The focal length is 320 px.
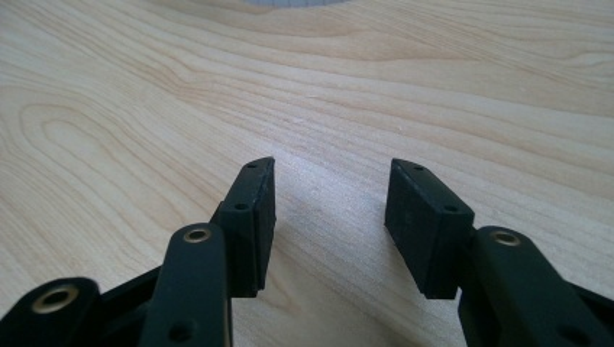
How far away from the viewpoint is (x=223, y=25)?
181mm

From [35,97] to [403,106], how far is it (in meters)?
0.189

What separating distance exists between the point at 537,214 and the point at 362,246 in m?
0.060

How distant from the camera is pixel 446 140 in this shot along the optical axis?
0.124 metres

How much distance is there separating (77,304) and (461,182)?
0.378ft

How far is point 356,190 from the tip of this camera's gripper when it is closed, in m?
0.011

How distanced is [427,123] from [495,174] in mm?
32

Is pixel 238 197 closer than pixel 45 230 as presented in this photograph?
Yes

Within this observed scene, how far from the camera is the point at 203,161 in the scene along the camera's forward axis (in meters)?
0.132

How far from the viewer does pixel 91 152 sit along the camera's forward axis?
142mm

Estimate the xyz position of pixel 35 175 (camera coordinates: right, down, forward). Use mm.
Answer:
(-120, 1, 139)

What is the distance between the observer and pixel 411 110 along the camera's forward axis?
0.134 meters

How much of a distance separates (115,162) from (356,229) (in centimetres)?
10.8

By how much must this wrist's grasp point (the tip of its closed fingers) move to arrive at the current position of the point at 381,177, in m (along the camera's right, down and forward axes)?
(0.020, -0.005, 0.007)

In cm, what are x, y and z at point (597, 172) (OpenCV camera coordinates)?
(10.3, 0.0, 11.1)

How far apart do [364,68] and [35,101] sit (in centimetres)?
17.1

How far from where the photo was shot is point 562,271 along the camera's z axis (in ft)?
0.315

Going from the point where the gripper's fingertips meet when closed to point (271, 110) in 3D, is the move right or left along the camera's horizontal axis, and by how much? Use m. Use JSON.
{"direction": "left", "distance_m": 0.025}

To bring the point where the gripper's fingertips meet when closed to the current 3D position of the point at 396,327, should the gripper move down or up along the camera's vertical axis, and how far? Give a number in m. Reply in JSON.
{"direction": "down", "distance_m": 0.040}

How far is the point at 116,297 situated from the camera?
61mm

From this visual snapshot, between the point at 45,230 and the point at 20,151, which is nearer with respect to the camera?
the point at 45,230

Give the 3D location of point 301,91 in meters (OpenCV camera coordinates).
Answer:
(-0.002, -0.038, 0.146)

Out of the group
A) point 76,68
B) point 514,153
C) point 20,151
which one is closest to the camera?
point 514,153

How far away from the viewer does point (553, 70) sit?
0.137m

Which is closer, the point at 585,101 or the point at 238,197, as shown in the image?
the point at 238,197

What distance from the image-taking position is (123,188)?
130 mm

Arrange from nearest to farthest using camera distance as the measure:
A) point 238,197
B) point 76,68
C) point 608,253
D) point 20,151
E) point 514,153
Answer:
point 238,197 → point 608,253 → point 514,153 → point 20,151 → point 76,68
